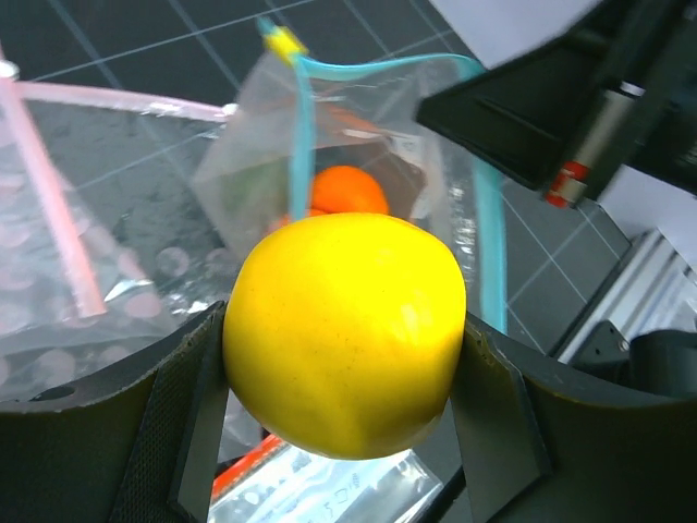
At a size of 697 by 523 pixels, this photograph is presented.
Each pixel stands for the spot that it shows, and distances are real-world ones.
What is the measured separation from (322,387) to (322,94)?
0.159m

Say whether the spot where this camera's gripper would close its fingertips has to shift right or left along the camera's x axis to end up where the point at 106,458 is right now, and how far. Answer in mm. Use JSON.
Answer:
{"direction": "left", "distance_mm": 34}

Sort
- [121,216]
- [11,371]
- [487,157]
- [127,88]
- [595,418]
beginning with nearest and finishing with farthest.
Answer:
[595,418] < [487,157] < [11,371] < [121,216] < [127,88]

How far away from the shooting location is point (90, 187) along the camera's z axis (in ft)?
1.163

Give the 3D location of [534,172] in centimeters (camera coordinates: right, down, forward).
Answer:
(8.7, -4.3, 20.0)

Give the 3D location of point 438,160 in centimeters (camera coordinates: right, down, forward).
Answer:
(5.2, -6.0, 25.0)

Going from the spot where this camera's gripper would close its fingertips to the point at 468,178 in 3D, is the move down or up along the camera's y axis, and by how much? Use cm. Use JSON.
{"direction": "up", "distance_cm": 6.5}

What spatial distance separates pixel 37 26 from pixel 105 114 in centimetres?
10.4

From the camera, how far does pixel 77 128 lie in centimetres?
36.7

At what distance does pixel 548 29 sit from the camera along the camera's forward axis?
571 mm

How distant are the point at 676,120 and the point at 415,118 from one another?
11.7 centimetres

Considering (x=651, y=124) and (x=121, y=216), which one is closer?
(x=651, y=124)

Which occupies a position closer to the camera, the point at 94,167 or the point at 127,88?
the point at 94,167

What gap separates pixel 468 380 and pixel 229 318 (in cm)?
6.8

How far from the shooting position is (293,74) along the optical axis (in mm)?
183

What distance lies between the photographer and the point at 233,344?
115 millimetres

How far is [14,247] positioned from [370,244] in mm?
315

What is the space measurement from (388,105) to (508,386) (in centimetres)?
18.9

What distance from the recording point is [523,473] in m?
0.082

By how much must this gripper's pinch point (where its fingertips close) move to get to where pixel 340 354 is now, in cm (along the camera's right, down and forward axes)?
(0.1, 0.4, -4.5)

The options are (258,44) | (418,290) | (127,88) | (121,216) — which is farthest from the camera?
(258,44)

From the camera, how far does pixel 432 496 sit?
371mm

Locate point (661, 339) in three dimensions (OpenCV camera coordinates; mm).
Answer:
(268, 65, 363)

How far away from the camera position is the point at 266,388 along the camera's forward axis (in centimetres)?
11.0

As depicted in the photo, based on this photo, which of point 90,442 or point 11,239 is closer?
point 90,442

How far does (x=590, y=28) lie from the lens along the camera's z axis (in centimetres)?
17.0

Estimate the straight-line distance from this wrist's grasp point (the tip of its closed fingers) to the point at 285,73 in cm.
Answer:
11.4
